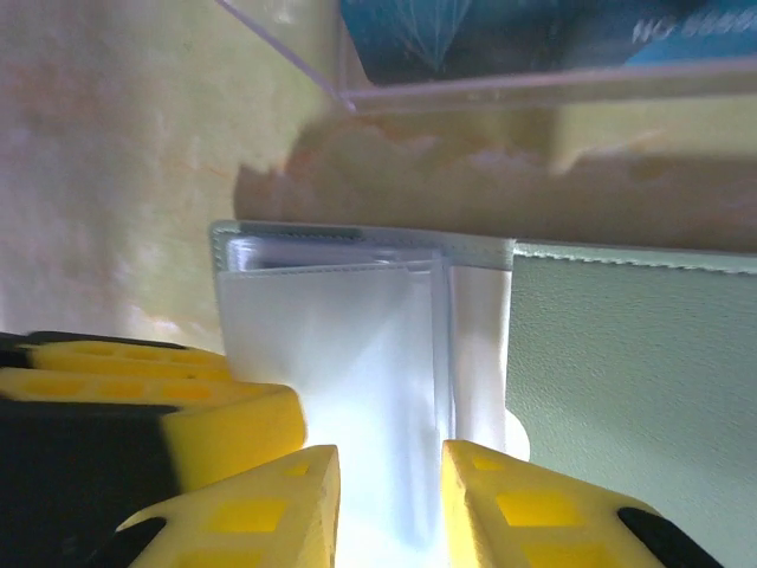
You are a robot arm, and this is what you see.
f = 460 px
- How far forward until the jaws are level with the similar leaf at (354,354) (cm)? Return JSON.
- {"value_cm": 3.3}
